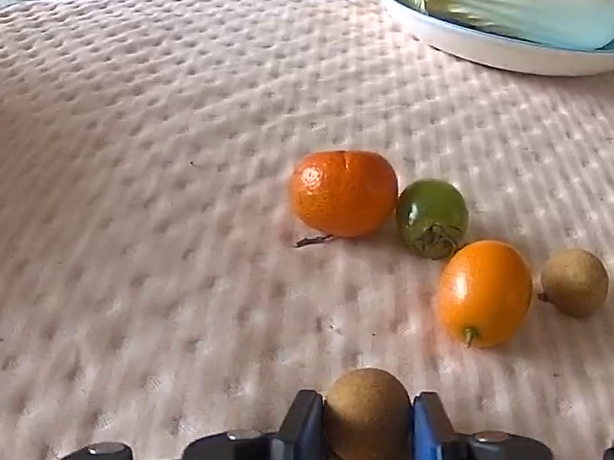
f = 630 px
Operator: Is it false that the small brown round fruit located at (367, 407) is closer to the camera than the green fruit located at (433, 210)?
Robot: No.
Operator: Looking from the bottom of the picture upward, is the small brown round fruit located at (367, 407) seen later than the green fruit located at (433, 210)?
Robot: No.
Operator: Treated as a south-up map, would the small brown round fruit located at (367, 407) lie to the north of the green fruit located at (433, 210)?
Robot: Yes.
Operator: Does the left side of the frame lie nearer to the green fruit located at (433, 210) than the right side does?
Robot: No.
